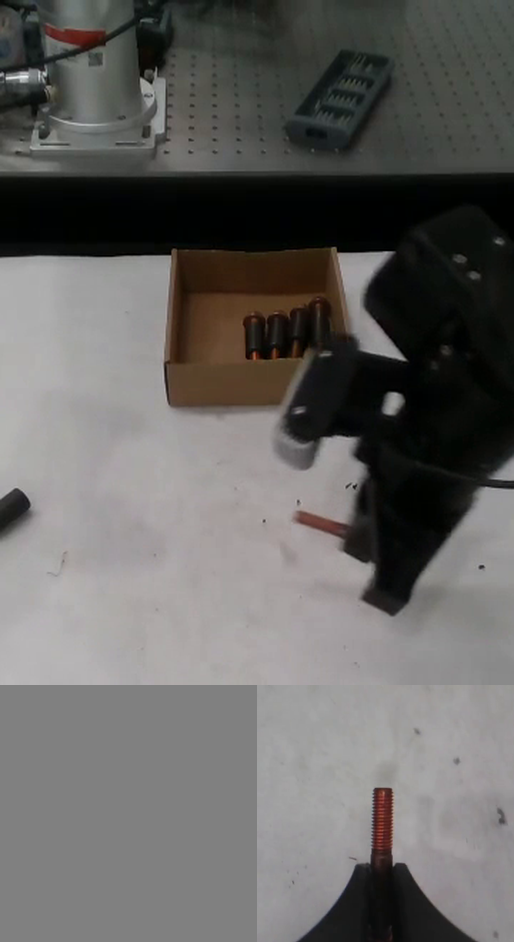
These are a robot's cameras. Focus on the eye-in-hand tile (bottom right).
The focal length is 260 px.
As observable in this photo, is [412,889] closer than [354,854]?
Yes

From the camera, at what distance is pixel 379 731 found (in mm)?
163

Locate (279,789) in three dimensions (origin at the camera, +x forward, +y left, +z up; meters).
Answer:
(0.163, 0.067, 0.015)

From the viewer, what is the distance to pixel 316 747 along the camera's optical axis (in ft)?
0.53

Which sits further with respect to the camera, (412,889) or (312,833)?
(312,833)

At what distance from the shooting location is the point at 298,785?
163 millimetres

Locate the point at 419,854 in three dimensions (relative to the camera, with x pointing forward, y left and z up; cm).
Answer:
(17.2, -2.2, -2.7)

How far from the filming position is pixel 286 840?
6.53 inches

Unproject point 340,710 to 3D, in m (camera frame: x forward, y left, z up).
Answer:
(0.162, 0.028, 0.064)

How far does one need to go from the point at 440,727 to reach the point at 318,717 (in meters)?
0.08

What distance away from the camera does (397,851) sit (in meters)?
0.17

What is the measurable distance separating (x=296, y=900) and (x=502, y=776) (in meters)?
0.15

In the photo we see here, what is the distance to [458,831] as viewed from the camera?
0.17 metres

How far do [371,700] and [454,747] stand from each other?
2.38 inches

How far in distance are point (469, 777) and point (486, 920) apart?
9.5 cm

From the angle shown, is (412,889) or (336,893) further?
(336,893)

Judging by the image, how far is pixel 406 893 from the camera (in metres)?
0.09

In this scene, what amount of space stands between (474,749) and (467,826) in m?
0.05

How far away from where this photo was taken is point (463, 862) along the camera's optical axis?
6.88 inches

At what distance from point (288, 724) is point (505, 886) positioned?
17.4 cm

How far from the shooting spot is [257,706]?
159mm
